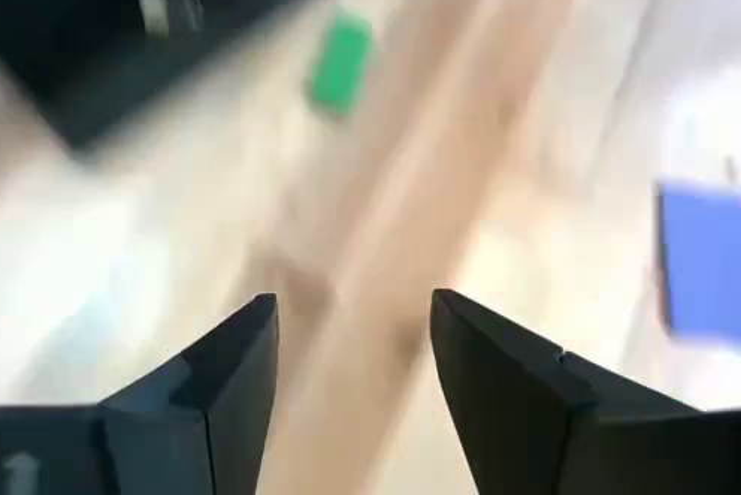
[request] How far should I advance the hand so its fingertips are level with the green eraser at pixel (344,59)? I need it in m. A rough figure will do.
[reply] 0.13 m.
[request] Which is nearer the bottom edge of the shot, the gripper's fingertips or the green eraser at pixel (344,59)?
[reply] The gripper's fingertips.
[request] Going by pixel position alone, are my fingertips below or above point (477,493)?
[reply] Above.
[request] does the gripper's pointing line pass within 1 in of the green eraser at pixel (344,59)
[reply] No.
